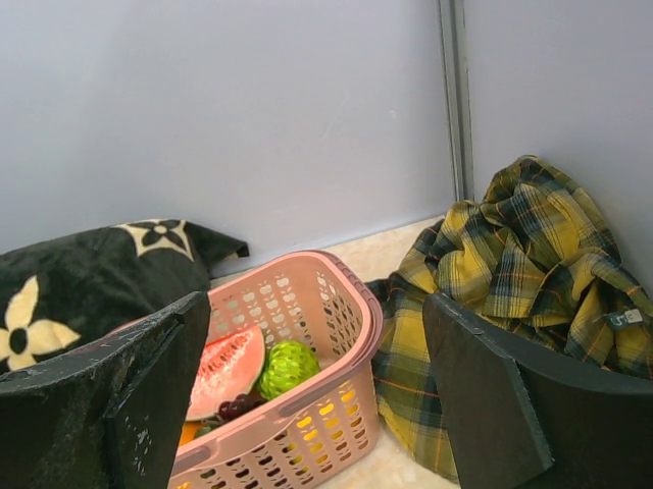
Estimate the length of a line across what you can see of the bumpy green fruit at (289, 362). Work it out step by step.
Actual span ≈ 6.9 cm
Edges: (258, 381), (310, 350)
Apparent span = √((310 - 258)² + (381 - 350)²) = 61 px
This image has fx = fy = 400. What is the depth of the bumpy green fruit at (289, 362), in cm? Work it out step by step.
Depth = focal length × actual span / apparent span = 400 × 6.9 / 61 = 45.2 cm
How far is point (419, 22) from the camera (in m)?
0.642
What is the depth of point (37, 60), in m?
0.613
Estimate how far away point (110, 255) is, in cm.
58.9
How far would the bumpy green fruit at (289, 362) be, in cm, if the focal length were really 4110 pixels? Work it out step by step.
Depth = focal length × actual span / apparent span = 4110 × 6.9 / 61 = 464.9 cm
